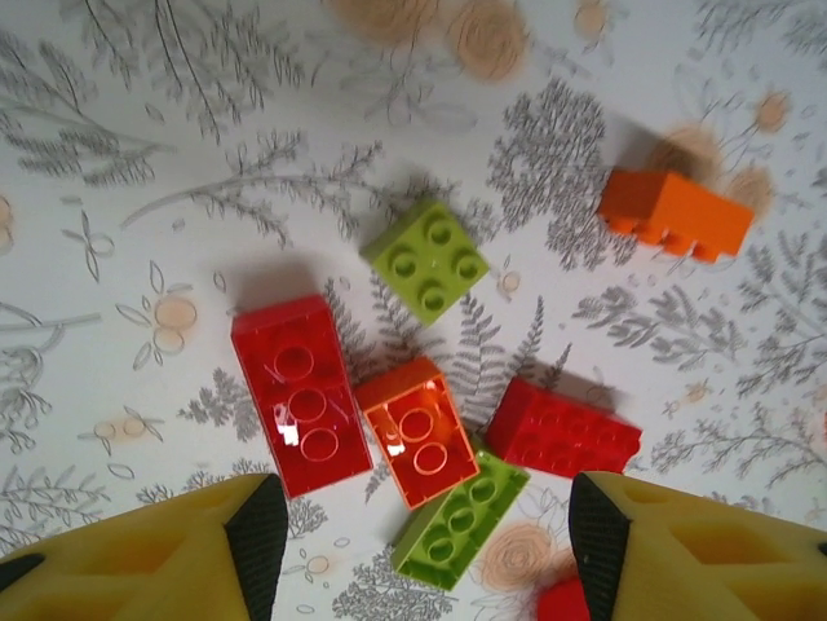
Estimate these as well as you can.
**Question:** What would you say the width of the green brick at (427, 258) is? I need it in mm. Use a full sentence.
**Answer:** The green brick at (427, 258) has a width of 31 mm.

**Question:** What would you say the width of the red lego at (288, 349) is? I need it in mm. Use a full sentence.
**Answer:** The red lego at (288, 349) has a width of 30 mm.

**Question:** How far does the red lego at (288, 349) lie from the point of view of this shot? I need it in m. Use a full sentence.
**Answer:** Relative to the camera, the red lego at (288, 349) sits at a depth of 0.160 m.

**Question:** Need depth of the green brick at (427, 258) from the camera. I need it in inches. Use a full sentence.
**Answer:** Looking through the camera, the green brick at (427, 258) is about 6.7 in away.

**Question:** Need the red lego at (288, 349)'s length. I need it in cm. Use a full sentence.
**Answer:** The estimated length of the red lego at (288, 349) is 6.5 cm.

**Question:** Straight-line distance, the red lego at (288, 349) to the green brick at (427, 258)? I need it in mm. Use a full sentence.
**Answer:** From the red lego at (288, 349) to the green brick at (427, 258) it is 55 mm.

